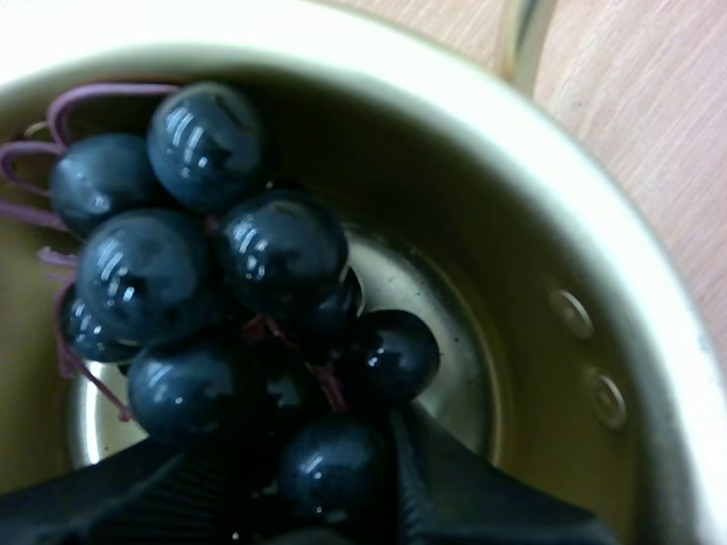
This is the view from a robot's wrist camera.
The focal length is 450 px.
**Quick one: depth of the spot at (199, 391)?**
7.0 cm

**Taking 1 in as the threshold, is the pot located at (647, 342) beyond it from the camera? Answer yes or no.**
yes

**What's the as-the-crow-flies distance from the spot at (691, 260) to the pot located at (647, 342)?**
8.9 cm

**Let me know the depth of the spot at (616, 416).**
7.0 cm

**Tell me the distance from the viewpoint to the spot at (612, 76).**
13.1 cm

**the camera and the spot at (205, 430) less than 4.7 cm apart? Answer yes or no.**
no

